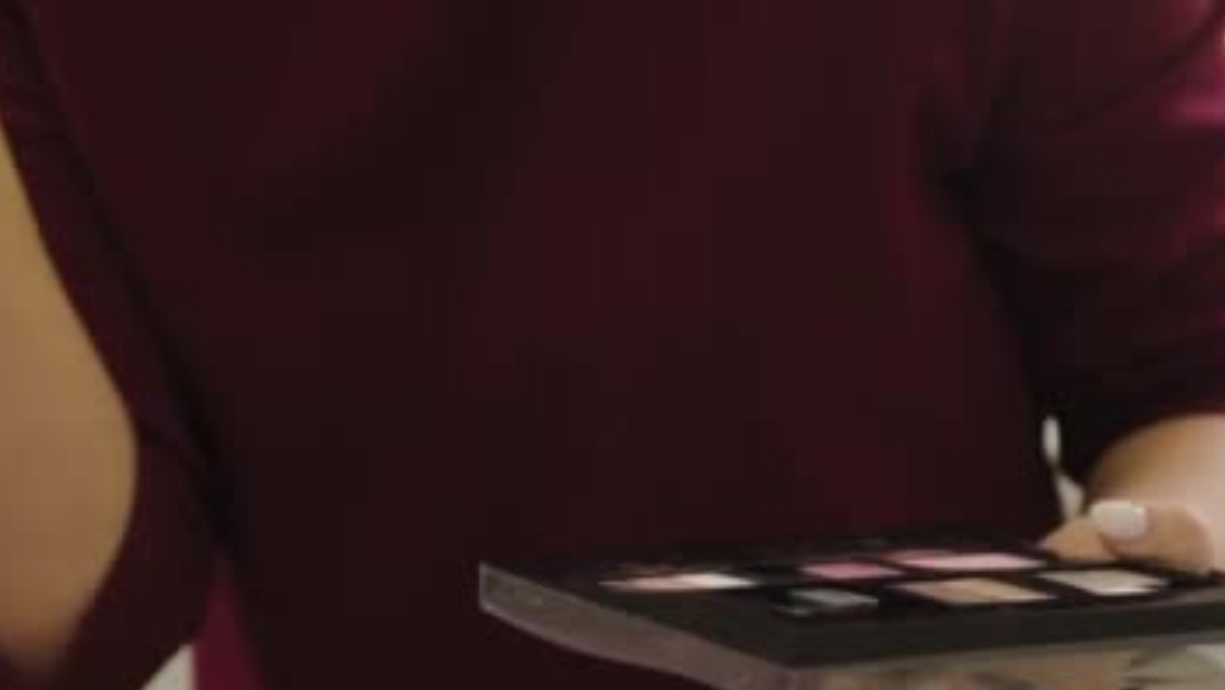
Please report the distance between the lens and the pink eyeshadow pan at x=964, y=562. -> Estimated at 162.2 centimetres.
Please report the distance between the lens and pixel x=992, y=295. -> Estimated at 174.3 centimetres.
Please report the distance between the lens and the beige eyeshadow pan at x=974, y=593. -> Estimated at 156.5 centimetres.
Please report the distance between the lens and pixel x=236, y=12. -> Estimated at 168.2 centimetres.
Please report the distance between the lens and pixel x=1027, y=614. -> Estimated at 153.0 centimetres.
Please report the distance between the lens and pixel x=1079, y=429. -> Estimated at 178.4 centimetres.
